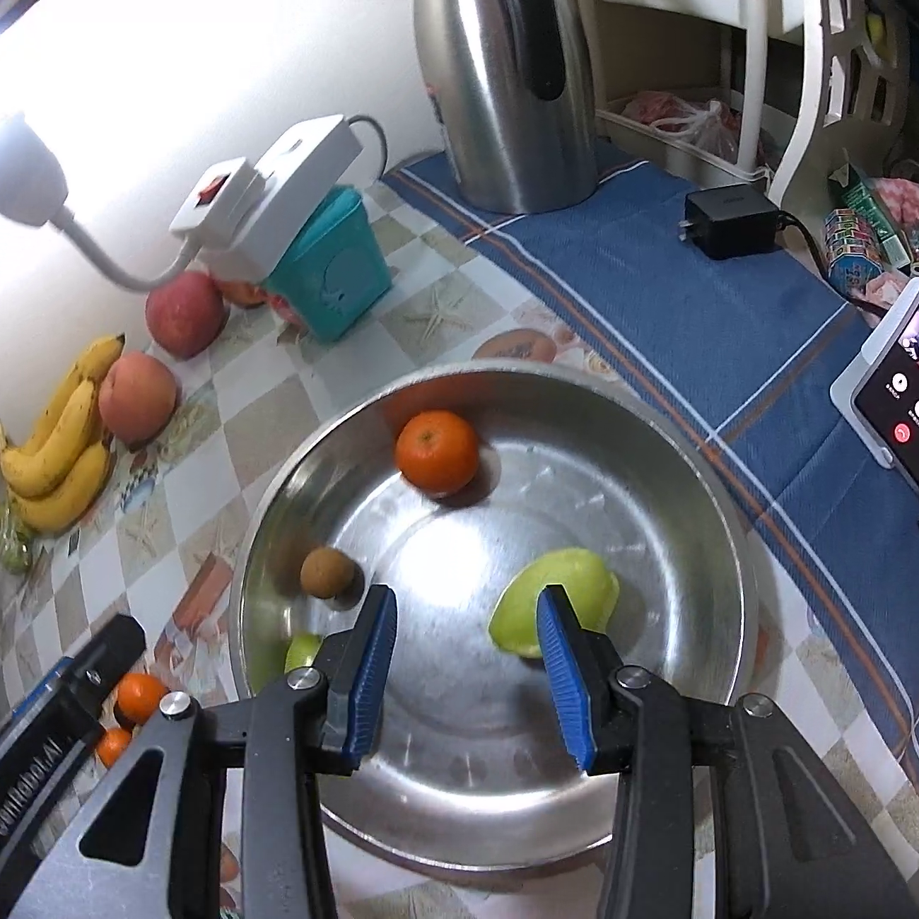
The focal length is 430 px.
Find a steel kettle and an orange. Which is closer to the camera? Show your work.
Steel kettle: pixel (498, 129), depth ≈ 23.2 cm
Orange: pixel (435, 448), depth ≈ 19.3 cm
Comparison: 19.3 < 23.2
Answer: orange
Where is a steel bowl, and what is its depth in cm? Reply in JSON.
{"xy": [471, 780], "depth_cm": 16.5}
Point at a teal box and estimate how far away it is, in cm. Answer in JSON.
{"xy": [333, 272], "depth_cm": 23.6}
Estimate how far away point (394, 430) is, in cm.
22.0
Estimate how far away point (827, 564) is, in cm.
16.0
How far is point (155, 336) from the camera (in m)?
0.286
